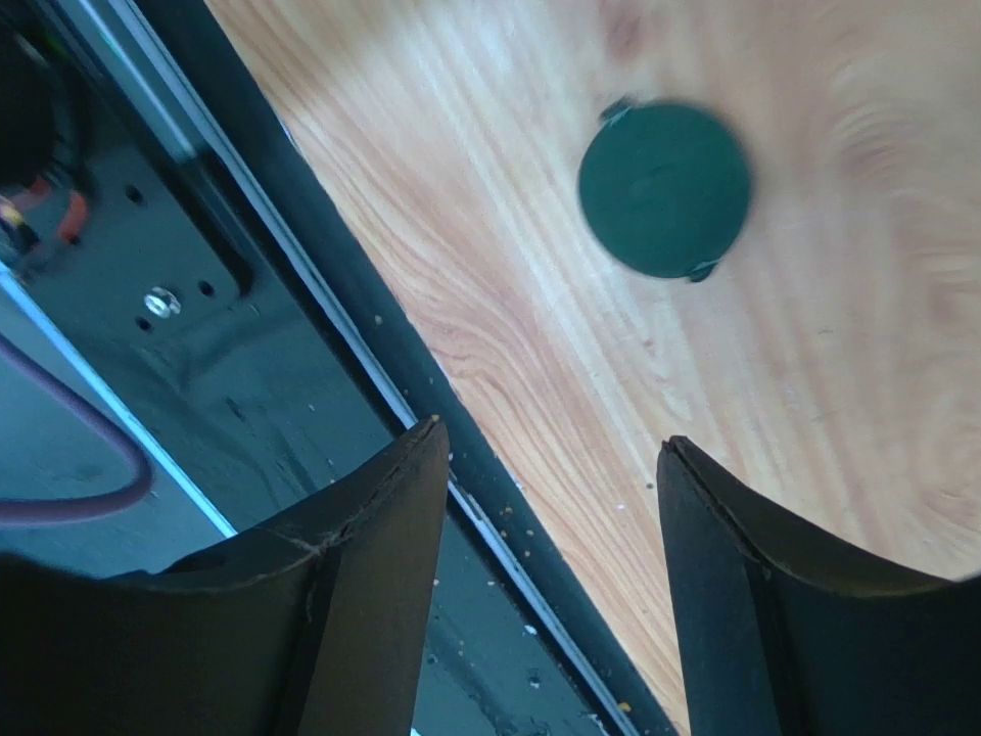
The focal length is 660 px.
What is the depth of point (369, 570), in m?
0.089
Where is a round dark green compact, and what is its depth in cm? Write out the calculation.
Position in the image: (665, 188)
Endpoints: (586, 149), (742, 225)
Size in pixels = √((742 − 586)² + (225 − 149)²) = 174 px
Physical size ≈ 5.2 cm
Depth = focal length × physical size / size in pixels = 660 × 5.2 / 174 = 19.7 cm
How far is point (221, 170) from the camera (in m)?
0.241
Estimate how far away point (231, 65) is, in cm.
22.1
